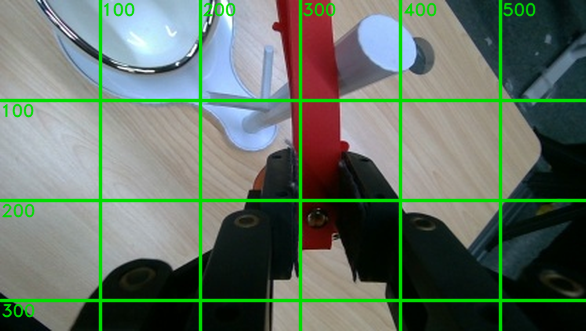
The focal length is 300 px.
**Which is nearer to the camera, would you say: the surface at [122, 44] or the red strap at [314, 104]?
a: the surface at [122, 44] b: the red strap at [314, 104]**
b

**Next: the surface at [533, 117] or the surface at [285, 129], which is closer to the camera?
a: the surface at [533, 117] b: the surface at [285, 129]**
b

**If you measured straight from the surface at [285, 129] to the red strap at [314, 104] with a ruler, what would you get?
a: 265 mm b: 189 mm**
a

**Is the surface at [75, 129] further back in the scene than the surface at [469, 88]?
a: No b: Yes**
a

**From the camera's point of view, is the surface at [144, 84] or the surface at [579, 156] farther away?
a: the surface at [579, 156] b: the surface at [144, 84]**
a

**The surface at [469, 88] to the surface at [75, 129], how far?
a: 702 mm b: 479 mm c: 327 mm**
b

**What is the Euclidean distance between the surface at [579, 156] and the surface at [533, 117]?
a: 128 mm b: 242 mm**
b

